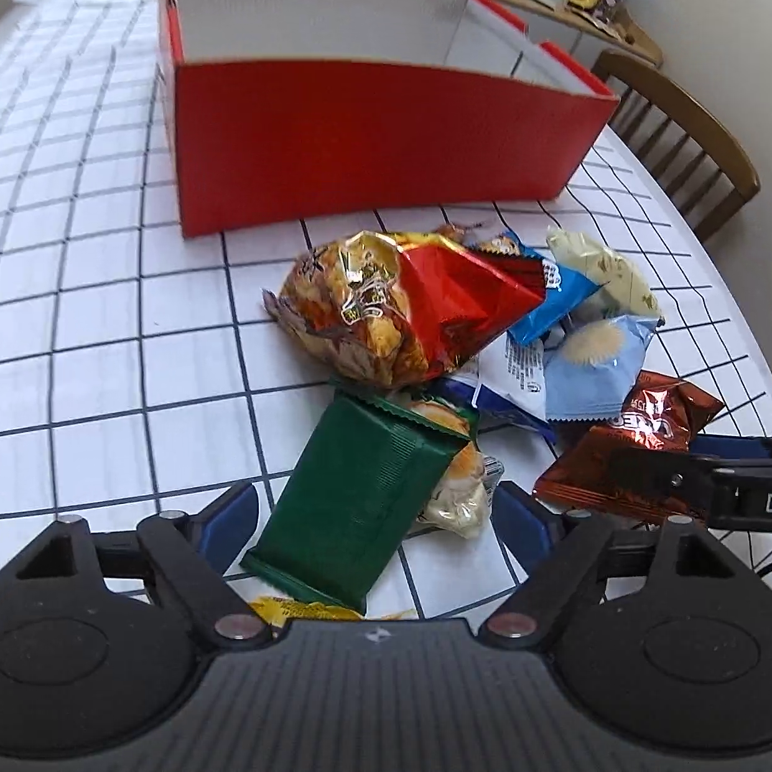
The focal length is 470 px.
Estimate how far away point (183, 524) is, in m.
0.10
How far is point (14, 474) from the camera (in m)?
0.16
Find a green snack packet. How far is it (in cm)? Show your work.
Pixel: (363, 499)
Opposite edges: (293, 469), (406, 532)
Apparent size = √((406 − 293)² + (532 − 469)²) = 129 px
Real size ≈ 4.8 cm
Distance = focal length × real size / apparent size = 470 × 4.8 / 129 = 17.5 cm
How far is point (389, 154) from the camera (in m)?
0.23
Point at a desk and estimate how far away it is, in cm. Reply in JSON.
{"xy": [40, 337], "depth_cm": 18.7}
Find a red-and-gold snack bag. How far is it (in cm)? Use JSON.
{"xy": [400, 306], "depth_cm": 16.6}
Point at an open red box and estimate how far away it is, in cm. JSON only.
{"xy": [376, 138], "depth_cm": 22.0}
